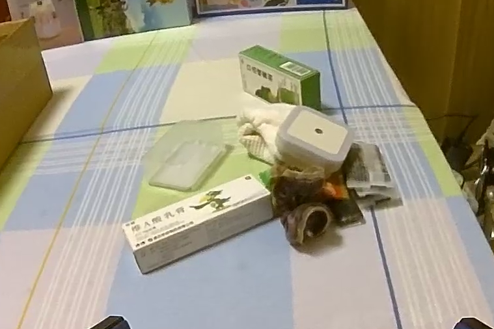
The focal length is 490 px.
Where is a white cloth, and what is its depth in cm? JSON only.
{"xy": [258, 119], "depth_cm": 48.4}
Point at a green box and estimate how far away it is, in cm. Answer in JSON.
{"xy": [276, 78], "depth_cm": 55.7}
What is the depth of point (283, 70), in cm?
54.6
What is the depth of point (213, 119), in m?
0.58
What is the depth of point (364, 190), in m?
0.43
